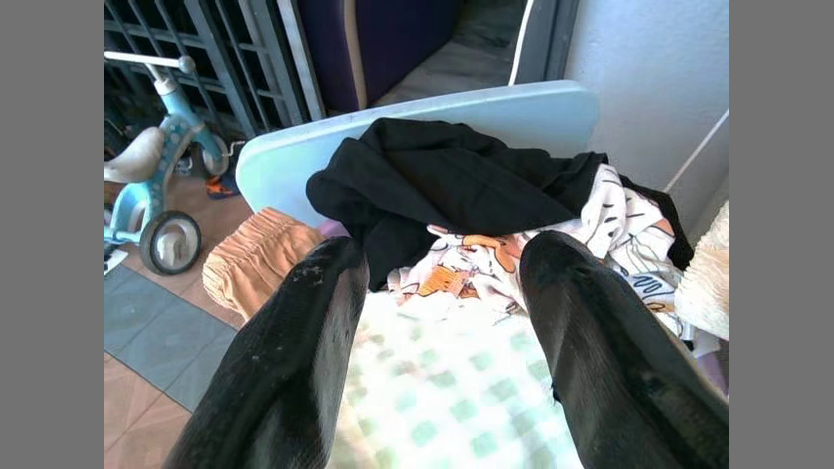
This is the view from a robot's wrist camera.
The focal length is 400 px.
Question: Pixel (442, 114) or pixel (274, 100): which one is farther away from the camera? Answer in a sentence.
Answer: It would be pixel (274, 100).

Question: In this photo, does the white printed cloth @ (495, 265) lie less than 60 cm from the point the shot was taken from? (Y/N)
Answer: Y

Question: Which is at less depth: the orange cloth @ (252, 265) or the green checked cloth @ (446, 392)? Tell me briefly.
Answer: The green checked cloth, I think.

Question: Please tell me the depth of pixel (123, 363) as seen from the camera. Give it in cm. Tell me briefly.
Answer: 90.8 cm or so.

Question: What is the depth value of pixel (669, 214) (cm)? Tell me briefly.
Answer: 31.0 cm from the camera.

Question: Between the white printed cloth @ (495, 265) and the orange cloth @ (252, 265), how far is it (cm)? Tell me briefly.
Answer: roughly 18.5 cm

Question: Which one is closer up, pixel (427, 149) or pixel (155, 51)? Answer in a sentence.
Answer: That would be pixel (427, 149).

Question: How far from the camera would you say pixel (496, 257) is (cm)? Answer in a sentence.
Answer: The camera is 27.5 cm from pixel (496, 257).

